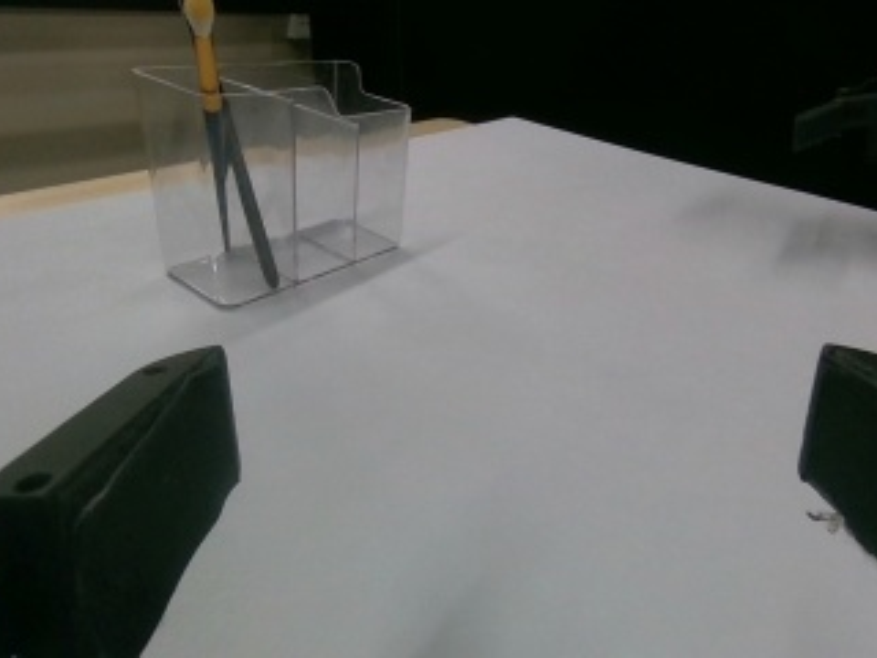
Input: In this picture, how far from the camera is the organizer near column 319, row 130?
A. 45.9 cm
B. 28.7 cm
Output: B. 28.7 cm
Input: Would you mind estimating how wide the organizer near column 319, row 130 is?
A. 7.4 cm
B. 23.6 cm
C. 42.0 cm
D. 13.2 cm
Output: D. 13.2 cm
